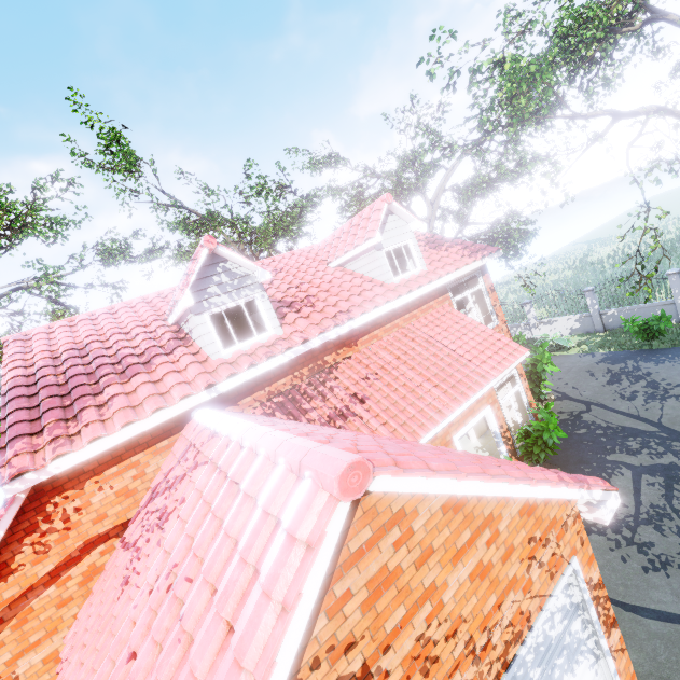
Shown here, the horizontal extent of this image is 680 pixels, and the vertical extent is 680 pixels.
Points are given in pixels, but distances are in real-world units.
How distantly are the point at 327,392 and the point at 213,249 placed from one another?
4.48 m

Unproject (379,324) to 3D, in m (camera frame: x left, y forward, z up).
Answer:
(-1.26, 10.87, 0.48)

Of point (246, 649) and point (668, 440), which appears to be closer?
point (246, 649)

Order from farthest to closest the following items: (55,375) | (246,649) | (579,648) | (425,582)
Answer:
(55,375), (579,648), (425,582), (246,649)

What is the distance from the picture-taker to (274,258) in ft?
47.4

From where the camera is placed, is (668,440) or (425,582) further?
(668,440)

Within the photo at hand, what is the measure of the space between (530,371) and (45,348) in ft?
50.3

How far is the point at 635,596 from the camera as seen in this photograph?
633 cm

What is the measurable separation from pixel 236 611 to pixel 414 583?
5.03 feet

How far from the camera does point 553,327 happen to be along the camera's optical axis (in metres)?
20.1

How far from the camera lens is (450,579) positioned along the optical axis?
3321mm

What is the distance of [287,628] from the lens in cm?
216

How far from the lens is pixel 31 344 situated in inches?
374

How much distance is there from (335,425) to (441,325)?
5.41m

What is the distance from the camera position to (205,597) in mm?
3030

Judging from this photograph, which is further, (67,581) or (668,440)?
(668,440)

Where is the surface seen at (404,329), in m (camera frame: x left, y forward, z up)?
(-2.11, 11.28, 0.35)

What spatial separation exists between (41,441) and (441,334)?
10.3 meters

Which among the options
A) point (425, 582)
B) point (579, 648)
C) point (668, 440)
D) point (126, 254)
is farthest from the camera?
point (126, 254)

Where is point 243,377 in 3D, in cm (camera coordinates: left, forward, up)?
(221, 784, -86)

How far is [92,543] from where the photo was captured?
6616mm

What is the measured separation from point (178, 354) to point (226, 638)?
22.7 feet

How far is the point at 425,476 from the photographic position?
292 cm
